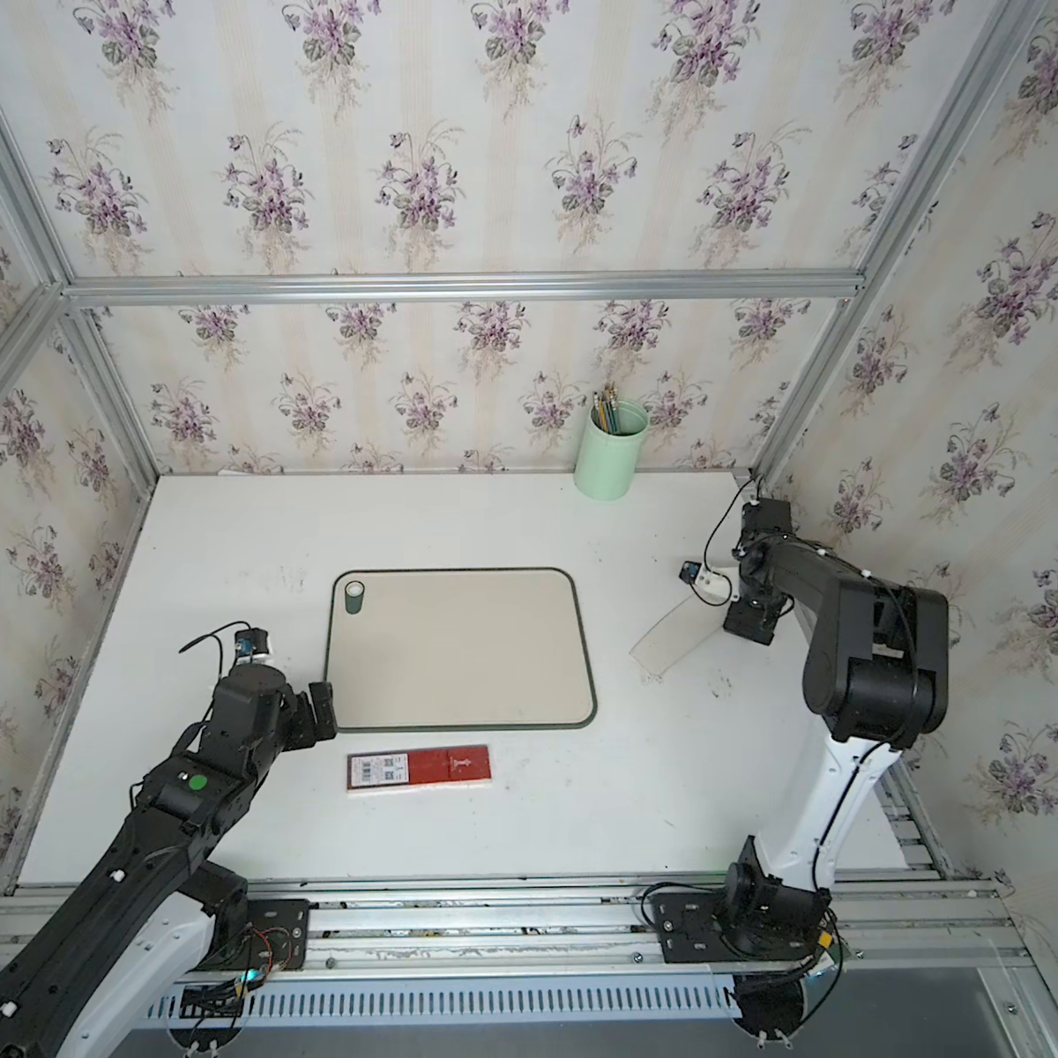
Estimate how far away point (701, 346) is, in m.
1.086
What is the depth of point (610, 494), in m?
1.203
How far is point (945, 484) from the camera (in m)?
0.873
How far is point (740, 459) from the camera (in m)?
1.270
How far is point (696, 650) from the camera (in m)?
0.994
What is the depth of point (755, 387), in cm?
113.9
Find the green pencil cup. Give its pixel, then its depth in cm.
(606, 466), 114.4 cm
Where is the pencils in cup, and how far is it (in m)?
(604, 412), 1.110 m
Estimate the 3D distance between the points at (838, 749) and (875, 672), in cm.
7.9
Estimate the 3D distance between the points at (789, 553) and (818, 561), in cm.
4.7
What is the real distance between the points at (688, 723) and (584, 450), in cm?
49.3
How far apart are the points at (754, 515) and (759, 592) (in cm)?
10.6
